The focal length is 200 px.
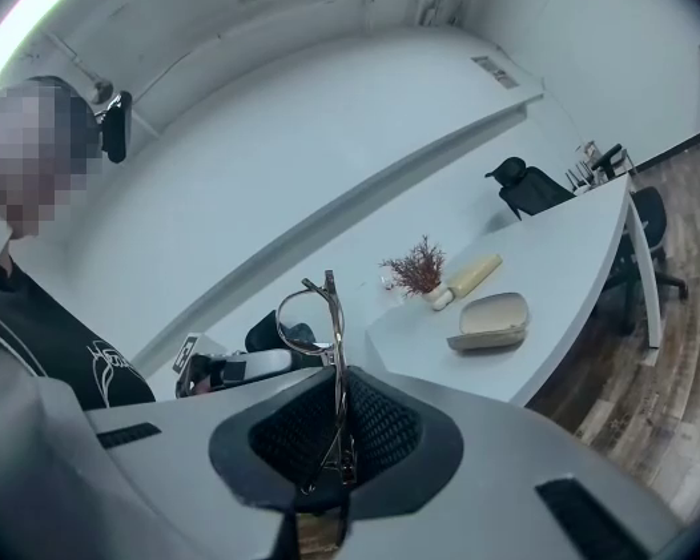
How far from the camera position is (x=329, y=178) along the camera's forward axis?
1.12 m

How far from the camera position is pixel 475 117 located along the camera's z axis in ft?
3.97

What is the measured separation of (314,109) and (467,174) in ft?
4.10

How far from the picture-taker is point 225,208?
108.9 centimetres

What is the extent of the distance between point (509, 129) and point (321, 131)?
1.86 metres

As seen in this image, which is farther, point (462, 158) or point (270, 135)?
point (462, 158)

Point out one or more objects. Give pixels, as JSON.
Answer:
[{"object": "glasses", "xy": [317, 329]}]

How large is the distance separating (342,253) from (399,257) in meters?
0.37

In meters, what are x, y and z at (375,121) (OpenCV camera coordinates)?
(0.189, -1.095, 1.166)

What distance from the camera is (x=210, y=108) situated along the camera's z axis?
3.667 feet

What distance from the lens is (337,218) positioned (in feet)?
4.15

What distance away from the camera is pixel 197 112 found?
3.641ft

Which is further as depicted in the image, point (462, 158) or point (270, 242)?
point (462, 158)

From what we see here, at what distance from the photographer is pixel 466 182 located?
4.348ft

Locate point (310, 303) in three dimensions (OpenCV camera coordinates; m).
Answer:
(-0.243, 0.150, 1.228)

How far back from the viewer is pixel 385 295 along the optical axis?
49.37 inches

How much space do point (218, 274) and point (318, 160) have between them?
934mm

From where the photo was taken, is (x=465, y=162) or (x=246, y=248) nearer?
(x=246, y=248)
